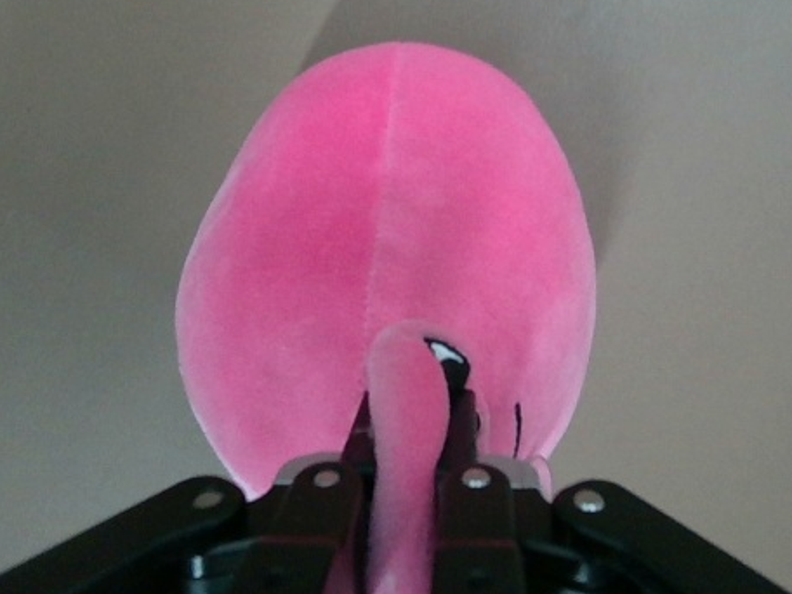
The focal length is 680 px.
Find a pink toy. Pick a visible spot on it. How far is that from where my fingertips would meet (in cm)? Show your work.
Where the fingertips would meet: at (419, 458), depth ≈ 16.4 cm
Pink toy: at (396, 205), depth ≈ 17.7 cm
Ahead = object depth − fingertip depth = 17.7 − 16.4 = 1.3 cm
Right of the fingertips ≈ -0.7 cm
Down from the fingertips ≈ -6.2 cm
Straight-line distance = √(ahead² + right² + down²) = √(1.3² + (-0.7)² + (-6.2)²) = 6.4 cm
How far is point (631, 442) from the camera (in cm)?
33.9
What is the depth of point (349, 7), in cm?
28.2
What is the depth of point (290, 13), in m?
0.285
